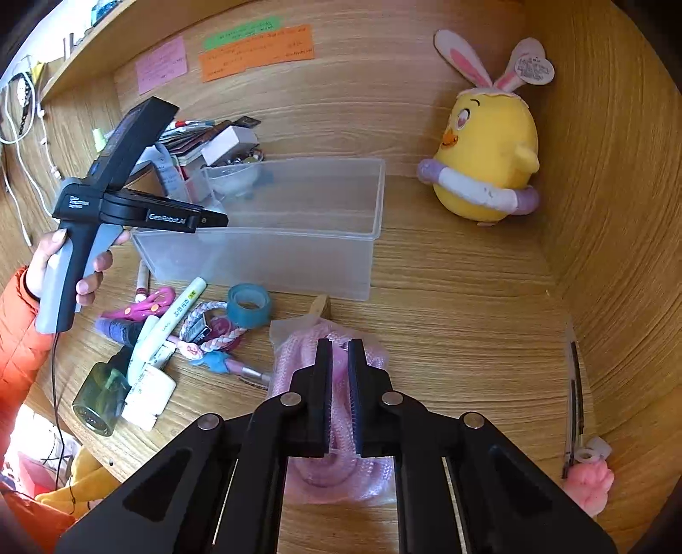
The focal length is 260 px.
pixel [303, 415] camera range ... 7 centimetres.
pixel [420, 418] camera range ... 7 centimetres.
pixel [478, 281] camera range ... 24 centimetres.
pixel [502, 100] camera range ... 19 centimetres.
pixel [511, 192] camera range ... 21 centimetres.
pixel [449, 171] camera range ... 24 centimetres.
